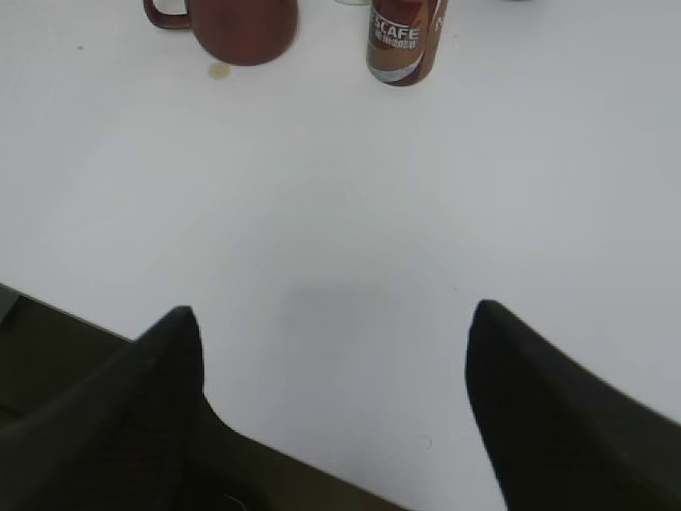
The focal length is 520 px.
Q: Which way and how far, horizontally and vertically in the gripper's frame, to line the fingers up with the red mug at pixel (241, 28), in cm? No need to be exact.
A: 7 centimetres left / 5 centimetres up
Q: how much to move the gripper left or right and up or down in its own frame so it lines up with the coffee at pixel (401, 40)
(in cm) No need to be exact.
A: 5 centimetres right / 4 centimetres up
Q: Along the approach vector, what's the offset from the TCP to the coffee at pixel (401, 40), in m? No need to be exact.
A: roughly 0.31 metres
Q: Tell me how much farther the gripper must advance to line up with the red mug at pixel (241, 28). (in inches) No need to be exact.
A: roughly 13 inches
